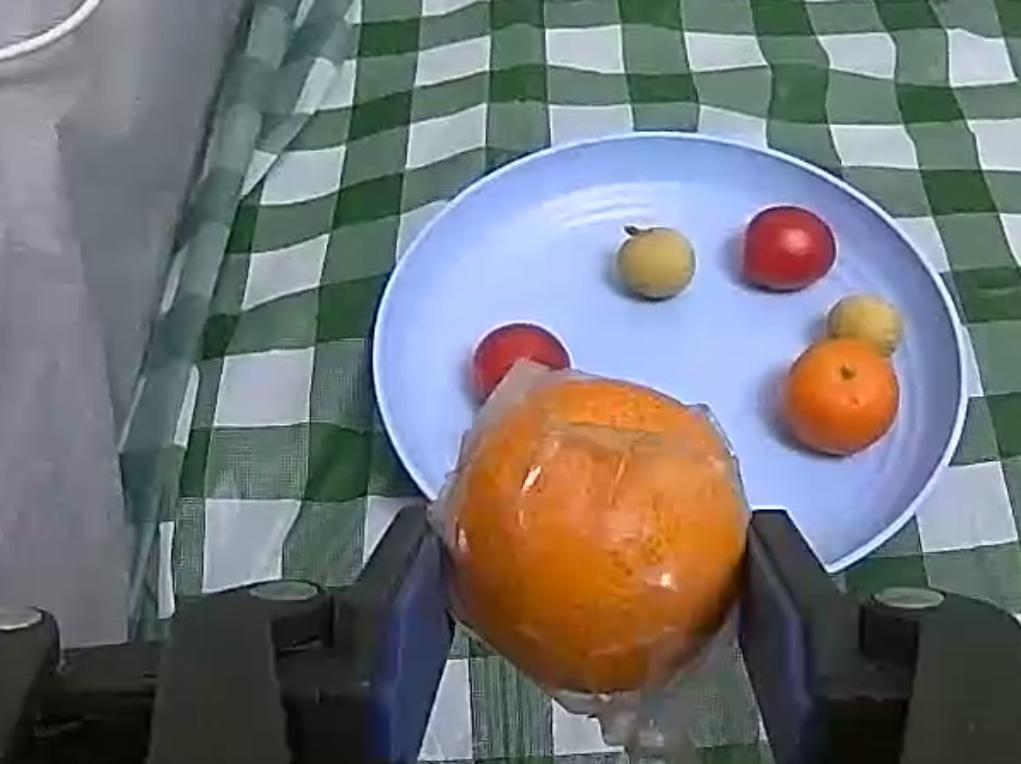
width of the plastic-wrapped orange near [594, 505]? 33 mm, roughly.
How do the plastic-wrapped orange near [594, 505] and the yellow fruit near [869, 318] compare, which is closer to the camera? That would be the plastic-wrapped orange.
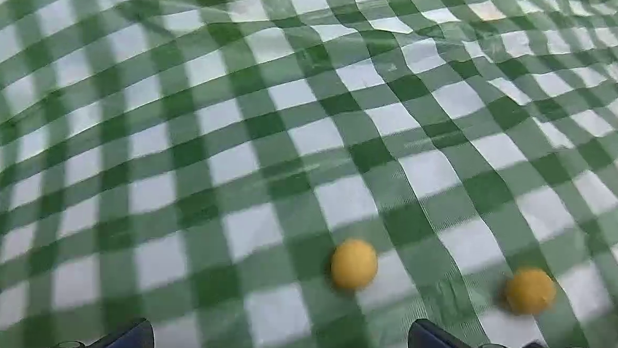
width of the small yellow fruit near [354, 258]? 25 mm, roughly.
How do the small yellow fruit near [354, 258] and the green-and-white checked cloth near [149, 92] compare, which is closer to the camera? That would be the small yellow fruit.
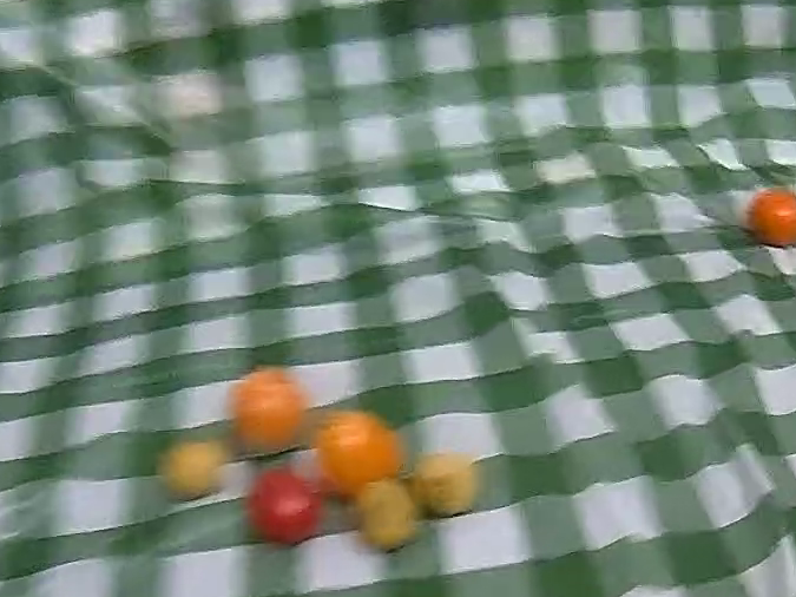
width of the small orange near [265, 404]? 37 mm, roughly.
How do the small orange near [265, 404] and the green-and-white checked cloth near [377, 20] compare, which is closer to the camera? That would be the small orange.
